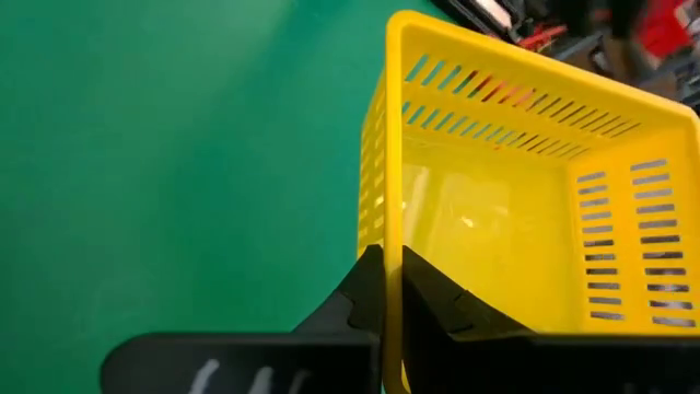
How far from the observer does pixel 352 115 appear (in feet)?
1.18

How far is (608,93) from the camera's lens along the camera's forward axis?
0.461ft

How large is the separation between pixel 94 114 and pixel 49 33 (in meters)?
0.06

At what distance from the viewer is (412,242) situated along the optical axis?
15.8 centimetres

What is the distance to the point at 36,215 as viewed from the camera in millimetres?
190

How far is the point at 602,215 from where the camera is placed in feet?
0.59

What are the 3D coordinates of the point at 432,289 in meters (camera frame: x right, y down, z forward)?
(0.017, 0.019, 0.074)

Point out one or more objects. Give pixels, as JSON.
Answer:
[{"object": "wall", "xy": [381, 236]}]

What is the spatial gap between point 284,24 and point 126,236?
9.78 inches

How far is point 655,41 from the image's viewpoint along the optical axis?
7.278 ft

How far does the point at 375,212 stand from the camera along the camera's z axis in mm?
117

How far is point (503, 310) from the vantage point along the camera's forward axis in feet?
0.55

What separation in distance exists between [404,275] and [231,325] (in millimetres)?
181

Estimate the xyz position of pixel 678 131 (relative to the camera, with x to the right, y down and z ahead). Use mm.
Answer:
(144, -30, 155)

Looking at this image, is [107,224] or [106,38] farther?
[106,38]

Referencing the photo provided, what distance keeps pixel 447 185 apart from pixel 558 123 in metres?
0.06

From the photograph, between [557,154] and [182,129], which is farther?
[182,129]

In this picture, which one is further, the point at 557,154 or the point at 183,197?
the point at 183,197
